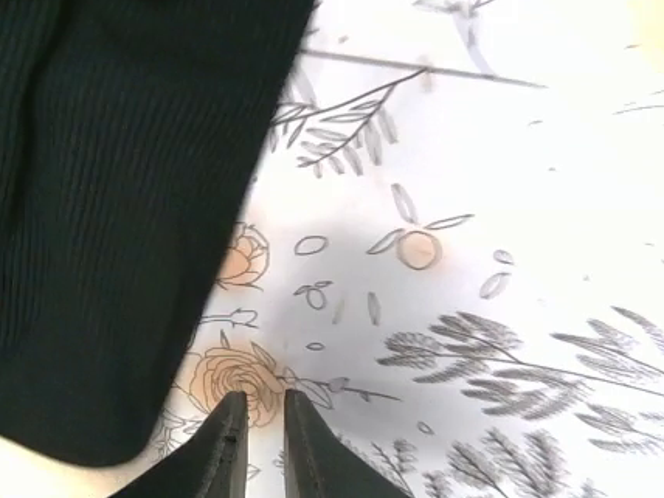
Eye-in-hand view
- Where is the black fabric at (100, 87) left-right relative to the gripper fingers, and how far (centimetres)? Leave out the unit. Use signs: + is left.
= 3.6
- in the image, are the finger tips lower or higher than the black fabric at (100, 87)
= lower
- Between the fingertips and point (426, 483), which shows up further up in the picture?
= the fingertips
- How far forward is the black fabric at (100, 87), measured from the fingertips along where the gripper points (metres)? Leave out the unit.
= 0.045
